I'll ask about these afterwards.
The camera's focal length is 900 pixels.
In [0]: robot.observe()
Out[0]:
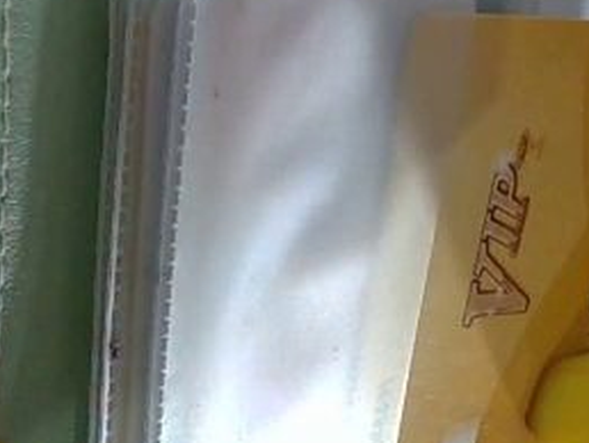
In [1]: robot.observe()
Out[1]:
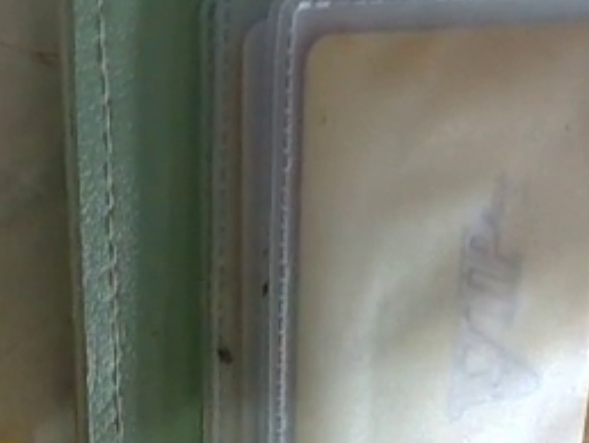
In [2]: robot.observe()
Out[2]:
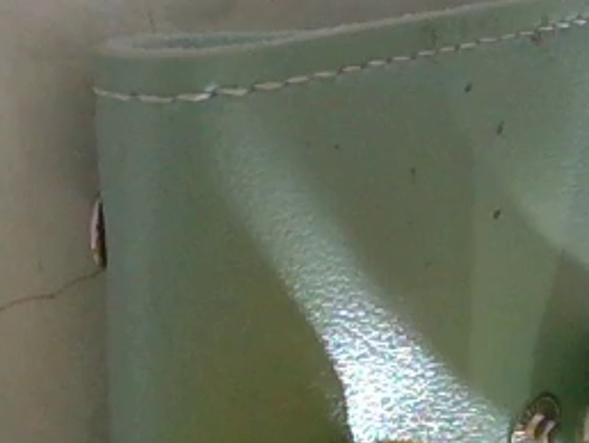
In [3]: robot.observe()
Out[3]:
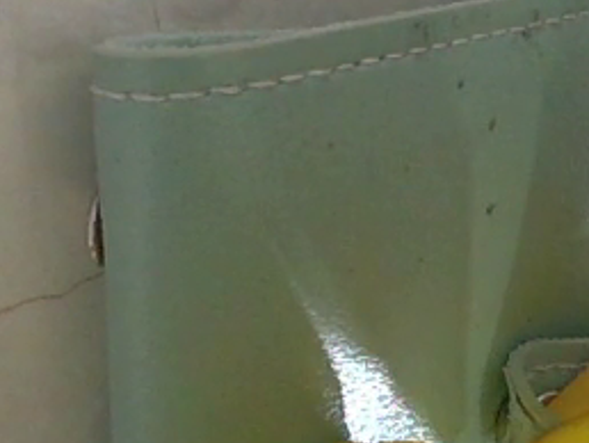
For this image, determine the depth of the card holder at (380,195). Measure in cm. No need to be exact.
The card holder at (380,195) is at a depth of 8 cm.
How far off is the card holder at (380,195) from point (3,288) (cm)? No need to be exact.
A straight line from point (3,288) to the card holder at (380,195) would be 3 cm long.
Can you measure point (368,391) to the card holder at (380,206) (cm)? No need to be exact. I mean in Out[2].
In the real scene, point (368,391) and the card holder at (380,206) are separated by 2 cm, point to point.
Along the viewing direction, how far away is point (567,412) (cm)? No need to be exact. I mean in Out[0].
From where the picture was taken, point (567,412) is about 16 cm away.
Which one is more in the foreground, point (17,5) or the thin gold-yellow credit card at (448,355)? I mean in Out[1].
Of the thin gold-yellow credit card at (448,355) and point (17,5), the one nearer the lens is point (17,5).
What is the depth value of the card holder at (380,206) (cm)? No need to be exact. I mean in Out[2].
The card holder at (380,206) appears at a camera distance of 8 cm.
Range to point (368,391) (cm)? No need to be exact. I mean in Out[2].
The camera's distance to point (368,391) comes out to 9 cm.
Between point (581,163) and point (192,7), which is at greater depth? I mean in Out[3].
Of the two, point (581,163) and point (192,7), the farther is point (581,163).
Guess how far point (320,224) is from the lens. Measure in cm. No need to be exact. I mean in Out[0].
The depth at point (320,224) is 11 cm.
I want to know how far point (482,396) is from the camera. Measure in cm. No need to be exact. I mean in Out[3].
From the lens, point (482,396) is about 10 cm away.
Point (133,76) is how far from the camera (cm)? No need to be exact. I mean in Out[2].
The picture puts point (133,76) at a depth of 7 cm.
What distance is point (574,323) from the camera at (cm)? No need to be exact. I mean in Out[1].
The estimated depth of point (574,323) from the camera is 12 cm.
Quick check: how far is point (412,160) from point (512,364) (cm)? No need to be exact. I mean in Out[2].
Measured point to point, point (412,160) and point (512,364) are 3 cm apart.
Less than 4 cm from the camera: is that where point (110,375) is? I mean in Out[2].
No
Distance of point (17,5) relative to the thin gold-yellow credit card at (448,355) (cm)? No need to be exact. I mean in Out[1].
From the thin gold-yellow credit card at (448,355) to point (17,5) it is 6 cm.
